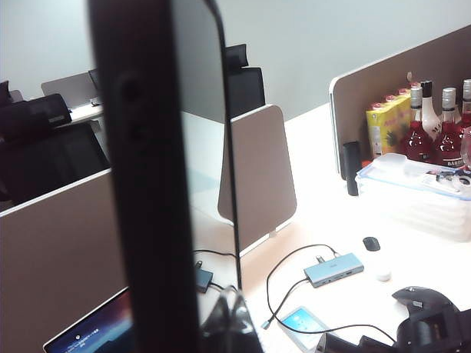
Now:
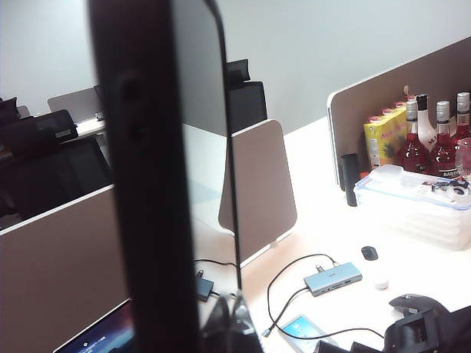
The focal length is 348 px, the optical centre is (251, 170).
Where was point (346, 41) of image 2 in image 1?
[347, 26]
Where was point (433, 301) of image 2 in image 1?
[439, 294]
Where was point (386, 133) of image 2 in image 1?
[389, 120]
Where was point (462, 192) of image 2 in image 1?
[468, 182]
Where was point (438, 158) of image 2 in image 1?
[442, 147]
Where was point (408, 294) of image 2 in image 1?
[412, 286]
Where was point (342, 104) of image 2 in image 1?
[343, 90]
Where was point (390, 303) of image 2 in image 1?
[393, 295]
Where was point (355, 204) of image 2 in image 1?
[356, 194]
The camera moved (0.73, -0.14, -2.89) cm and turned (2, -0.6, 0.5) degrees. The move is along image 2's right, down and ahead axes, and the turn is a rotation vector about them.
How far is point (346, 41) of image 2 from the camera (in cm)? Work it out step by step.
In image 1: (347, 26)
Lens distortion: small
Without the rotation = (347, 26) rotated by (-2, 0.6, -0.5) degrees = (348, 39)
Shift in x = 348 - 346 = 2 px, too small to triangulate
Depth ≈ 253.9 cm
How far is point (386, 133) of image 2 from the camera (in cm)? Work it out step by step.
In image 1: (389, 120)
Lens distortion: small
Without the rotation = (389, 120) rotated by (-2, 0.6, -0.5) degrees = (392, 131)
Shift in x = 392 - 386 = 6 px, too small to triangulate
Depth ≈ 107.9 cm
